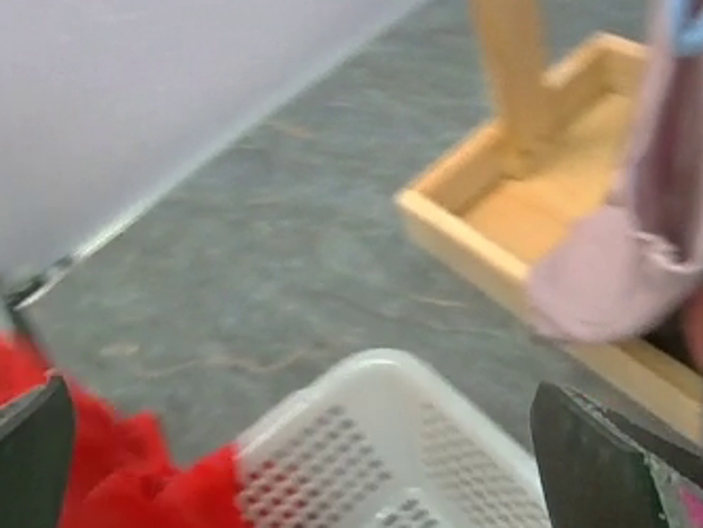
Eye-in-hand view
Is pixel (623,47) nearer to the camera than pixel (62,167), or the other way round?
pixel (623,47)
Give me the range from the camera to pixel (522,313). I need it in cm. Leave out the unit.
60.4
which one is more distant pixel (537,300) or pixel (36,1)
pixel (36,1)
Depth of pixel (611,330) from the viewer (cm)? Leave out the unit.
44.9
